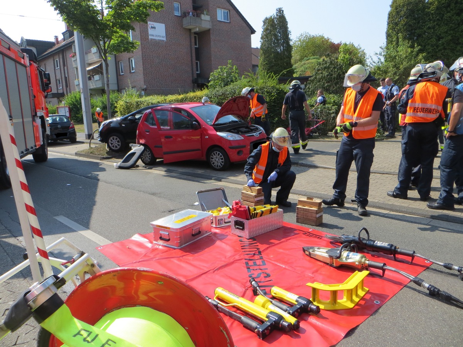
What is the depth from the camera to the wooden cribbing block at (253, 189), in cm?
535.2
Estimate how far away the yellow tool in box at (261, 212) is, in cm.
463.7
